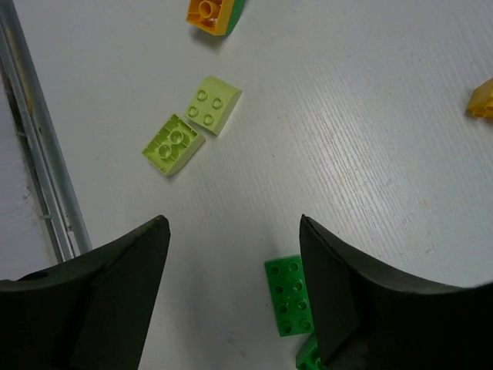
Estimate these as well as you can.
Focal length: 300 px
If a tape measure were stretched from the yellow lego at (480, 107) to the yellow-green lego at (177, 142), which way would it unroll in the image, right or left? left
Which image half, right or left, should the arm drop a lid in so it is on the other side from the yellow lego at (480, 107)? left
